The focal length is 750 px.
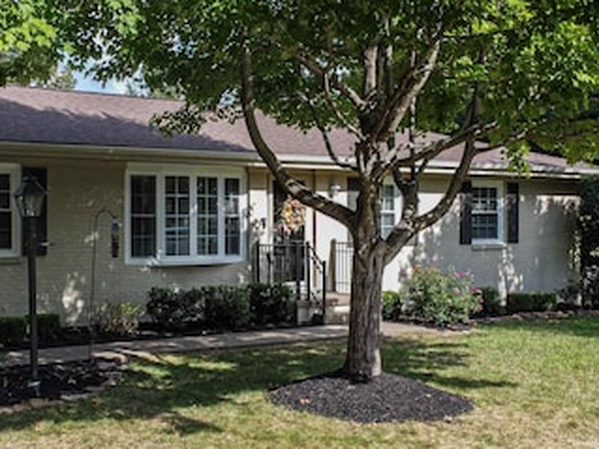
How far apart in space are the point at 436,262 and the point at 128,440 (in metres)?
10.4

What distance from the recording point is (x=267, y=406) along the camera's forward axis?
706cm

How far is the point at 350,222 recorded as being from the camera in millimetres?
7728

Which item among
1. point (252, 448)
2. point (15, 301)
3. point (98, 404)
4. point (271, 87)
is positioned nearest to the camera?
point (252, 448)

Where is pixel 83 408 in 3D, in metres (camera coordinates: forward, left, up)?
(6.80, 2.02, -1.72)

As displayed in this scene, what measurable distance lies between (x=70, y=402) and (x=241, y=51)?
372 cm

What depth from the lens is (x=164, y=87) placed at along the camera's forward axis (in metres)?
8.85

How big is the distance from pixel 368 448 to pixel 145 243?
6.83 metres

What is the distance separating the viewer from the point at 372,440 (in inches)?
240

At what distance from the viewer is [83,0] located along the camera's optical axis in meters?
6.08

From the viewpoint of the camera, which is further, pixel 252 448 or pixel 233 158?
pixel 233 158

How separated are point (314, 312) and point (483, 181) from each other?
524cm

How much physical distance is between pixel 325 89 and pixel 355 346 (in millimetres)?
2582

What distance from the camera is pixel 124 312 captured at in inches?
431

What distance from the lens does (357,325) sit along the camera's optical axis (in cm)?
754

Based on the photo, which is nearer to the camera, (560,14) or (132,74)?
(560,14)

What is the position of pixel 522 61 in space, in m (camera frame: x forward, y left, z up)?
(5.85, -1.68, 1.24)

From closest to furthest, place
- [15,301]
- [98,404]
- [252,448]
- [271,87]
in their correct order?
[252,448]
[98,404]
[271,87]
[15,301]

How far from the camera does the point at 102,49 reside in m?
6.82

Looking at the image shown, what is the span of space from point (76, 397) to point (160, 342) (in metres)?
3.17

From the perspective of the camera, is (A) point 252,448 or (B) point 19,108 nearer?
(A) point 252,448

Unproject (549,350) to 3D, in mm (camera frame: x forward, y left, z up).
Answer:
(10771, -3473, -1767)

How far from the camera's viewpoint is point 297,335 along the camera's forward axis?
1143 centimetres
